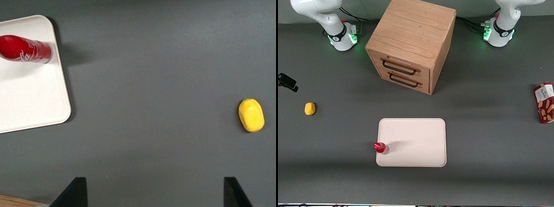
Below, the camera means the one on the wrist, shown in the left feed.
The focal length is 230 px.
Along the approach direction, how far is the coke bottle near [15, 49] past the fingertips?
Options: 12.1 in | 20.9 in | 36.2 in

12.1 in

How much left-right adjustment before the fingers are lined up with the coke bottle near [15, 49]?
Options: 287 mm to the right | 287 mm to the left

287 mm to the left

